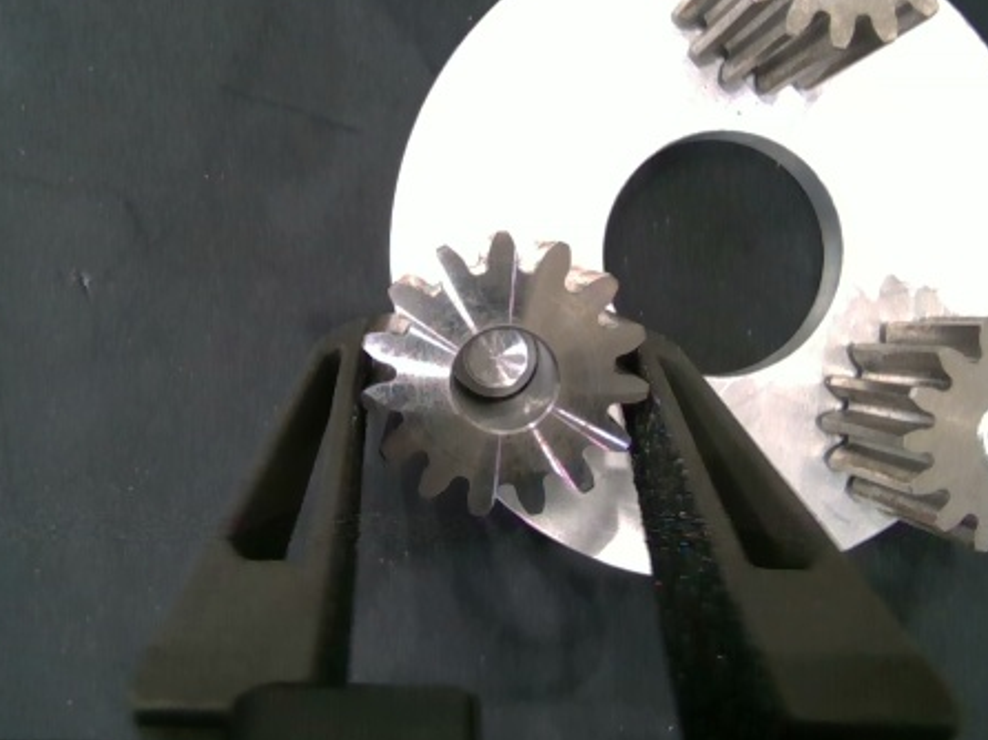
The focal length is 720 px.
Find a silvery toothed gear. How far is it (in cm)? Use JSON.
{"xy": [975, 422], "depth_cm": 12.8}
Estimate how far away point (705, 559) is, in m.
0.083
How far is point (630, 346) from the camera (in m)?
0.109
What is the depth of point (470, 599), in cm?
16.1
